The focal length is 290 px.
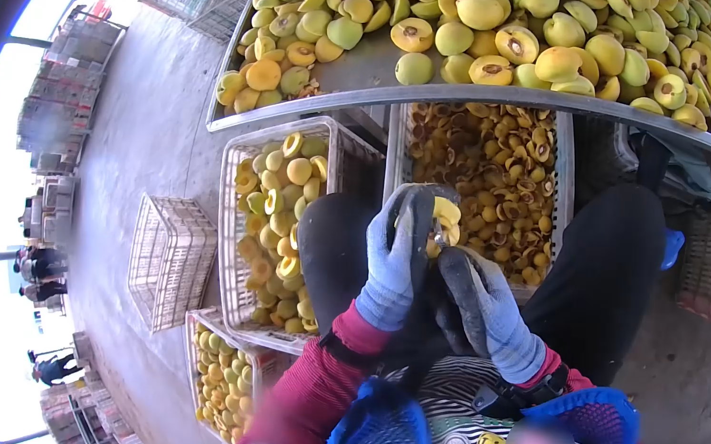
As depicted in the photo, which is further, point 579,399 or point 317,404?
point 317,404

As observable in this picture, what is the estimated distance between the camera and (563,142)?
1.388 ft

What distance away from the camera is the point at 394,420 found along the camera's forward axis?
241mm

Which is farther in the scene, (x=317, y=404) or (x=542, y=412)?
(x=317, y=404)

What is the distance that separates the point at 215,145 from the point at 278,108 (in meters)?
0.937

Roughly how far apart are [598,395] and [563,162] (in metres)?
0.415

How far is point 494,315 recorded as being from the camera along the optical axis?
0.211 m

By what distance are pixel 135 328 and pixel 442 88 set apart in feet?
8.022

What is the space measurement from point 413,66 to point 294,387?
1.466 feet

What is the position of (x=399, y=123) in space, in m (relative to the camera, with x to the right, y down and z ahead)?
(0.081, -0.195, 0.549)

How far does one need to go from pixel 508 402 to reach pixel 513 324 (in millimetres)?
99

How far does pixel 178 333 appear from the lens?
1.337 m

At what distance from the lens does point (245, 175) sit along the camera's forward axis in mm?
746

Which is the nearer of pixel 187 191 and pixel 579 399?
pixel 579 399

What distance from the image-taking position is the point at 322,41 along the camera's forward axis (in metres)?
0.444

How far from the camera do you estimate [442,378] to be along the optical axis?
0.295 m

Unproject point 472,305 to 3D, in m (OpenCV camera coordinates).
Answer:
(0.093, 0.067, 0.215)

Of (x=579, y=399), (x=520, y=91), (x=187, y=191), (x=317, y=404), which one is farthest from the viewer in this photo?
(x=187, y=191)

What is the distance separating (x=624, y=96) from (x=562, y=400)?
390 millimetres

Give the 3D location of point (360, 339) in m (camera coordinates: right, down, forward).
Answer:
(0.002, 0.113, 0.268)

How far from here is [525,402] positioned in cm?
21.4

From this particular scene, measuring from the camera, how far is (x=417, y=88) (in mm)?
346

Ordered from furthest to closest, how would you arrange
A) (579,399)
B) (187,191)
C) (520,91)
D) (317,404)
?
1. (187,191)
2. (520,91)
3. (317,404)
4. (579,399)
